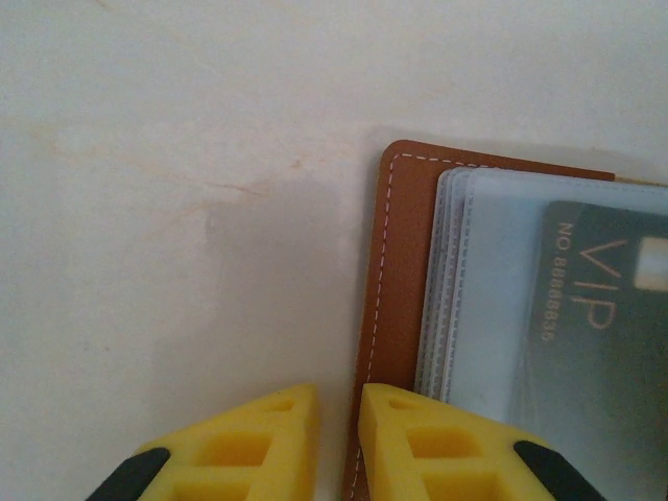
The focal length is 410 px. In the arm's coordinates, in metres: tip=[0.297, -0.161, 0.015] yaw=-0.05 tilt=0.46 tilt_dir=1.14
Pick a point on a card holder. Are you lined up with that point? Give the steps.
Card holder: pixel (402, 261)
Going straight down, the gripper lands at: (341, 402)
Offset right in the image ~ 0.012 m
Offset up in the image ~ 0.032 m
Image right, in the arm's axes = (cos(yaw), sin(yaw)) = (cos(-0.05), sin(-0.05)) = (0.999, -0.050)
Image up, in the arm's axes = (-sin(yaw), cos(yaw)) = (0.050, 0.999)
Move = offset right * image right + offset up * image up = 0.012 * (0.999, -0.050) + 0.032 * (0.050, 0.999) = (0.014, 0.031) m
New position = tip + move = (0.297, -0.161) + (0.014, 0.031) = (0.311, -0.130) m
Distance to move = sqrt(0.014**2 + 0.031**2) = 0.034 m
Lined up (within 0.02 m)? 0.034 >= 0.02, so no
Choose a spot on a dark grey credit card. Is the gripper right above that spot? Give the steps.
Dark grey credit card: pixel (605, 313)
Going straight down, the gripper lands at: (341, 402)
Offset right in the image ~ 0.053 m
Offset up in the image ~ 0.021 m
Image right, in the arm's axes = (cos(yaw), sin(yaw)) = (cos(-0.05), sin(-0.05)) = (0.999, -0.050)
Image up, in the arm's axes = (-sin(yaw), cos(yaw)) = (0.050, 0.999)
Move = offset right * image right + offset up * image up = 0.053 * (0.999, -0.050) + 0.021 * (0.050, 0.999) = (0.054, 0.018) m
New position = tip + move = (0.297, -0.161) + (0.054, 0.018) = (0.351, -0.143) m
Distance to move = sqrt(0.054**2 + 0.018**2) = 0.057 m
Lined up (within 0.02 m)? 0.057 >= 0.02, so no
